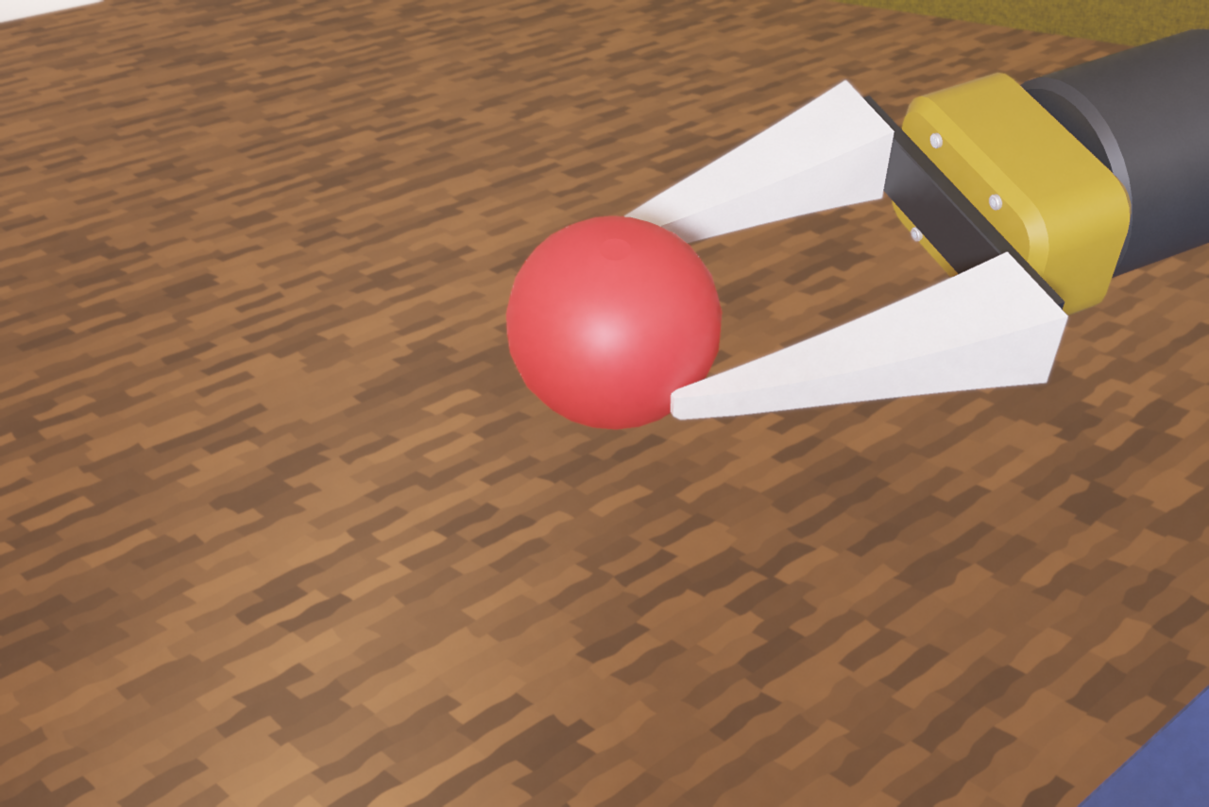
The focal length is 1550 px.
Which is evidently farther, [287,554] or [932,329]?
[287,554]

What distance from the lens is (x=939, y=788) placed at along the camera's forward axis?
1435 millimetres

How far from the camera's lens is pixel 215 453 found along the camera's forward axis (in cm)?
201.4

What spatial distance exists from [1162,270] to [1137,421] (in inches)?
20.13

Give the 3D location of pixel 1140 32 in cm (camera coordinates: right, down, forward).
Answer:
(121.1, -83.8, 351.3)

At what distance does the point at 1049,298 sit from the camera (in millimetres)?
476

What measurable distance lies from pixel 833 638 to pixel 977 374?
119.1cm

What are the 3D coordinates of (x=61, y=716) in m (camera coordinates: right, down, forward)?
(-0.544, 0.314, 1.558)

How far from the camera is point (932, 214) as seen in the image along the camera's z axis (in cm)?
52.3

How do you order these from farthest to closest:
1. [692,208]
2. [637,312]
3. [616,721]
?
[616,721], [692,208], [637,312]

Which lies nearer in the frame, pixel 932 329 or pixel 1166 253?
pixel 932 329

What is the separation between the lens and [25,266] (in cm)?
257.2

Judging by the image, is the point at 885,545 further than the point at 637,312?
Yes

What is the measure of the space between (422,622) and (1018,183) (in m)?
1.27

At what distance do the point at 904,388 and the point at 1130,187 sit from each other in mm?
103

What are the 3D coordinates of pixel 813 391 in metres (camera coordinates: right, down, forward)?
(0.063, -0.004, 0.469)

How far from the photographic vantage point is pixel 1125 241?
511 mm

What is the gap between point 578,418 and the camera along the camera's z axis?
1.546 feet

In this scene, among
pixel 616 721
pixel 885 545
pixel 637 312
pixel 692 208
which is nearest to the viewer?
pixel 637 312

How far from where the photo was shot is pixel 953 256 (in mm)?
520

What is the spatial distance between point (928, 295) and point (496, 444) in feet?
5.10

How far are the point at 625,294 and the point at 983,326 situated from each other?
112mm

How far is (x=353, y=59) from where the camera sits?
3605mm
